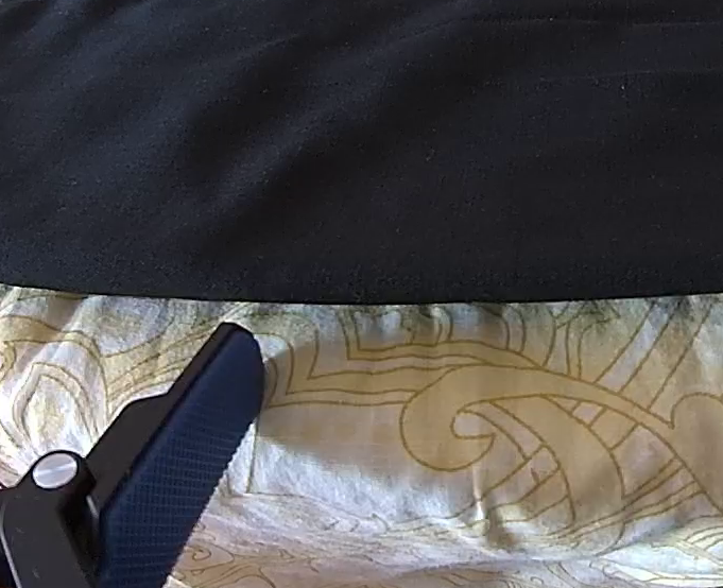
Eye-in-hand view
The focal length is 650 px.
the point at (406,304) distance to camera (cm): 12.2
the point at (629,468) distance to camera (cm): 10.3
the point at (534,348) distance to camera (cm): 11.5
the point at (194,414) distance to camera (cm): 9.9
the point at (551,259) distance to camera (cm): 12.0
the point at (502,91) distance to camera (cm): 15.1
